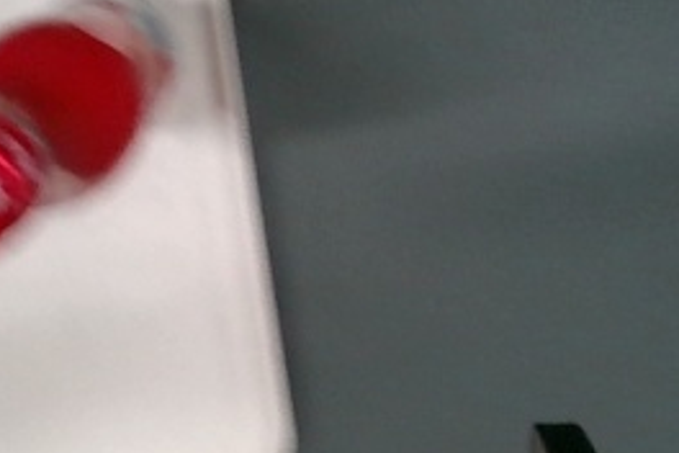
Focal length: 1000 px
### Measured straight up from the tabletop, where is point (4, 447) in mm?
Measured up from the tabletop, point (4, 447) is at 0 millimeters.

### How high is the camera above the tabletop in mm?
The lens's height over the tabletop is 369 millimeters.

